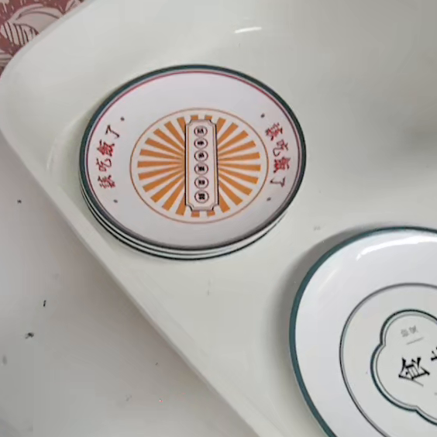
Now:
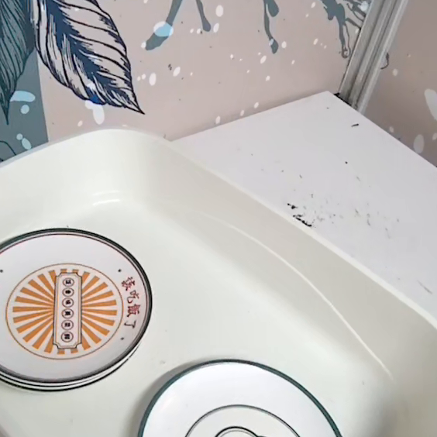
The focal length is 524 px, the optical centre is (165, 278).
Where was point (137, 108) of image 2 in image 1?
out of view
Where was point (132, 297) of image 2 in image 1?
[280, 149]
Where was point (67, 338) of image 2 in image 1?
[202, 199]
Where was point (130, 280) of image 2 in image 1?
[276, 128]
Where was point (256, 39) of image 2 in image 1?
out of view
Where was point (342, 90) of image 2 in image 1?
out of view
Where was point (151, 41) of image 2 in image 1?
out of view
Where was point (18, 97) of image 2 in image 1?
out of view
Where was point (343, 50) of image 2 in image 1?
out of view
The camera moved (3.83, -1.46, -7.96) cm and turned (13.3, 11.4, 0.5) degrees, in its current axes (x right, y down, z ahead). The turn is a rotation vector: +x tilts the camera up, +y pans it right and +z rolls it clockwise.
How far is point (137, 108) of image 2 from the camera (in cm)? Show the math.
Same point in image 1: out of view, so can't triangulate
Depth by eye ~ 70.5 cm
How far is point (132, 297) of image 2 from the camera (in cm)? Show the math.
Same point in image 1: (280, 149)
Lens distortion: small, but non-square pixels can throw off triangulation
Depth by eye ~ 52.9 cm
